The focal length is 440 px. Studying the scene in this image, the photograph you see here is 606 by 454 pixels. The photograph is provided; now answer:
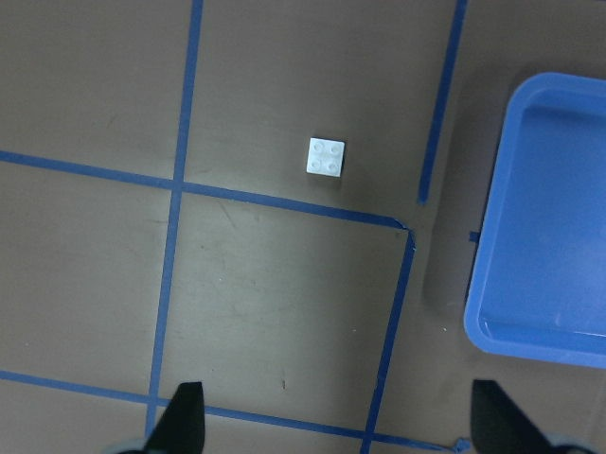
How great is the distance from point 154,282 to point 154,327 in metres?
0.051

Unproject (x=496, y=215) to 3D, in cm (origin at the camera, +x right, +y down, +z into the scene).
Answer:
(17.5, -1.3, 40.3)

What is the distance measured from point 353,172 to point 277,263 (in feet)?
0.392

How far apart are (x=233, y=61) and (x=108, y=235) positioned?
21.3 cm

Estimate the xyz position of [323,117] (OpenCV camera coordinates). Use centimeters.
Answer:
(1.7, -10.6, 42.0)

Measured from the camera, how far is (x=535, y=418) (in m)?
0.482

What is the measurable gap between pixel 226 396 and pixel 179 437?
390 mm

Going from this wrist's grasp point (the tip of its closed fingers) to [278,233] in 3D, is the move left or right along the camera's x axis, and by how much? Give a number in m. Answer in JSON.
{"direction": "left", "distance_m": 0.039}

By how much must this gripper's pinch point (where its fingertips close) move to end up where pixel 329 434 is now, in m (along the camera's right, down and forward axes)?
(0.015, 0.172, 0.329)

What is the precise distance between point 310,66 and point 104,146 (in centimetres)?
21.3

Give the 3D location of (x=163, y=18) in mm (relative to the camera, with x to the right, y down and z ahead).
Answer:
(-131, -194, 404)

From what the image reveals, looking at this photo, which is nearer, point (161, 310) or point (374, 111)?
point (374, 111)

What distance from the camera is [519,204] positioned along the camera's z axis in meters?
0.432

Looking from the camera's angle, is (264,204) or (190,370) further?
(190,370)

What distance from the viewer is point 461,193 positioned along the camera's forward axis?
43.3 cm

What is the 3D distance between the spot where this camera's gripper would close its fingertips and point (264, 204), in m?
0.294

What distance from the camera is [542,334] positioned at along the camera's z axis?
1.503 feet

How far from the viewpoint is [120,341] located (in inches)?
18.46

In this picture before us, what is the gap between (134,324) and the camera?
465 millimetres

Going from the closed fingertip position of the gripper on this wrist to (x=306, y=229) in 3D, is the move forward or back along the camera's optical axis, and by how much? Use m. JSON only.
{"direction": "forward", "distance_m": 0.282}

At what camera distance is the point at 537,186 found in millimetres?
428

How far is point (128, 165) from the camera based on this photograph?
1.414 ft

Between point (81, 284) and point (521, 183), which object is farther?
point (81, 284)

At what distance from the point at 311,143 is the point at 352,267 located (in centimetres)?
13.2

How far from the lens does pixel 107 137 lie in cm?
42.6
